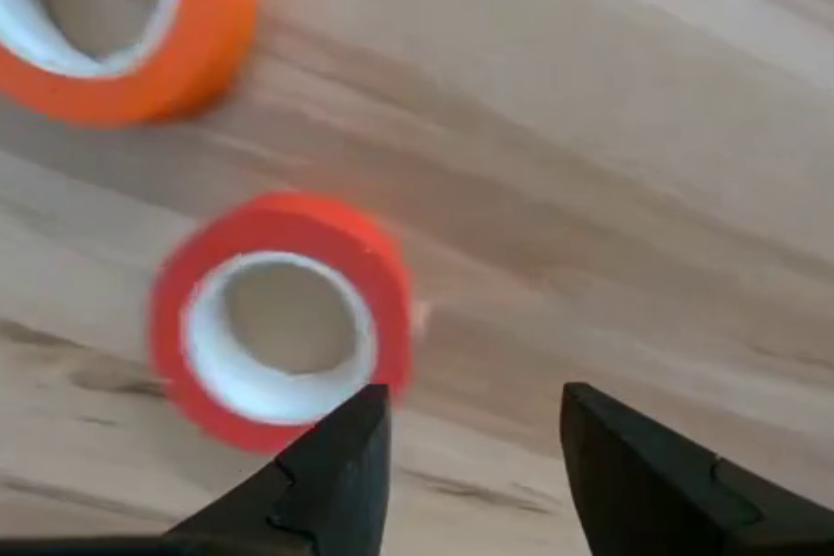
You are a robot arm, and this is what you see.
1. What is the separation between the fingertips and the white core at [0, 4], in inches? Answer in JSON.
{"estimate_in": 4.9}
